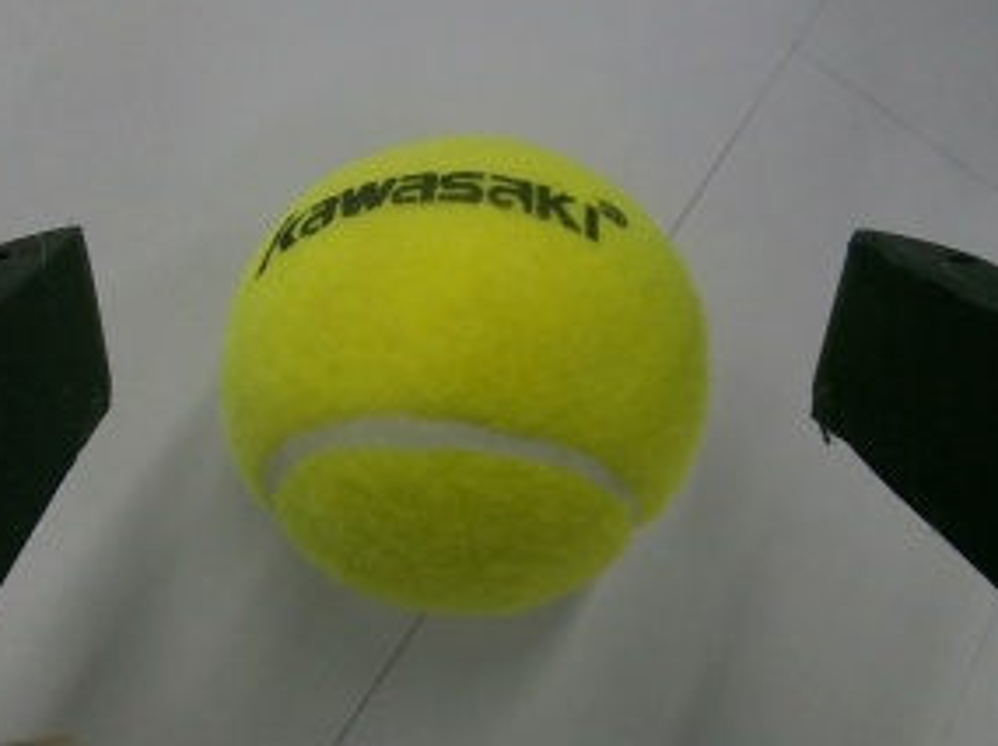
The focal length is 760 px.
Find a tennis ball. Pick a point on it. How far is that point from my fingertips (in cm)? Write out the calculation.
Where the fingertips would meet: at (446, 293), depth ~ 10.8 cm
Tennis ball: at (467, 358), depth ~ 7.7 cm
Forward = object depth - fingertip depth = 7.7 - 10.8 = -3.1 cm
Right of the fingertips ~ 0.1 cm
Down from the fingertips ~ 0.8 cm
Straight-line distance = sqrt(forward**2 + right**2 + down**2) = sqrt((-3.1)**2 + 0.1**2 + 0.8**2) = 3.2 cm
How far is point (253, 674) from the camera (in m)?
0.124
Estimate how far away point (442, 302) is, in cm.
7.8
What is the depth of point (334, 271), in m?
0.083
